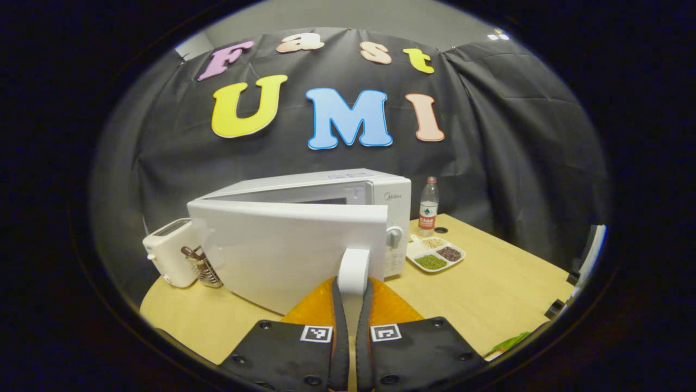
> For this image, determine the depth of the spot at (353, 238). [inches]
~5.6in
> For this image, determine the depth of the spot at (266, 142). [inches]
~23.1in
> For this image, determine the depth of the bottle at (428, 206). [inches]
~22.1in
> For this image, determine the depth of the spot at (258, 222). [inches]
~6.0in
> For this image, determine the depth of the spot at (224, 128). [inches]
~20.3in
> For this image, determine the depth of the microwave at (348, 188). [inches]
~12.5in
